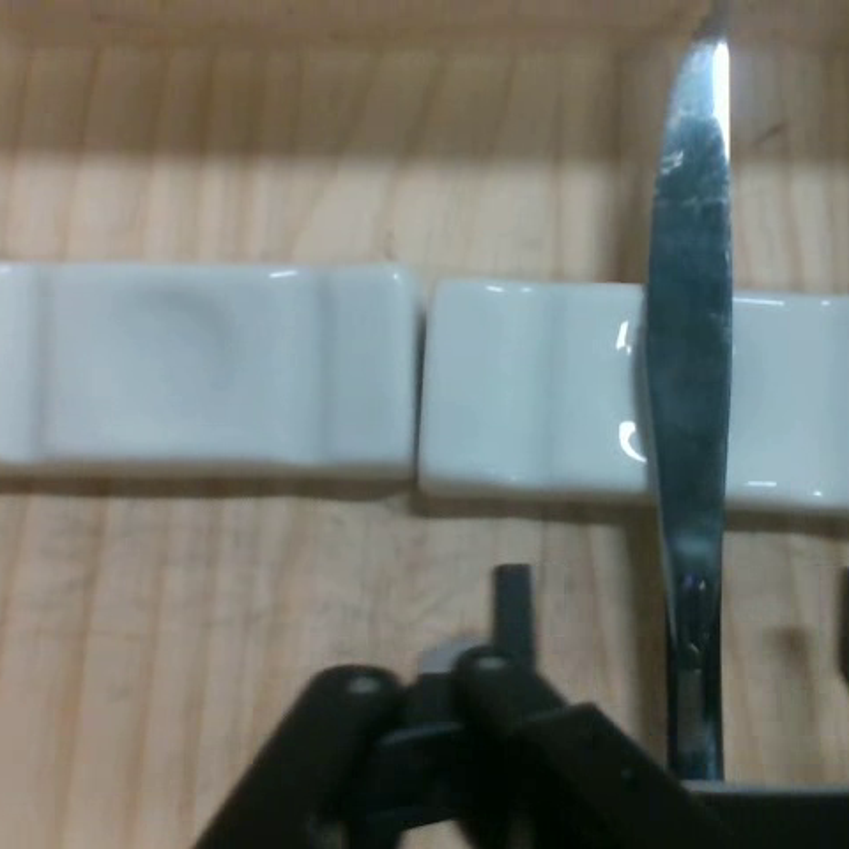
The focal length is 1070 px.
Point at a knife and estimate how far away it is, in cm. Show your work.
Pixel: (690, 243)
Edges: (648, 399), (729, 399)
Size in pixels = 729 - 648 = 81 px
Real size ≈ 1.7 cm
Depth = focal length · real size / size in pixels = 1070 · 1.7 / 81 = 22.5 cm
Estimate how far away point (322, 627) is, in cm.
23.4
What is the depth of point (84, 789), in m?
0.227
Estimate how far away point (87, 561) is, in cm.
24.0
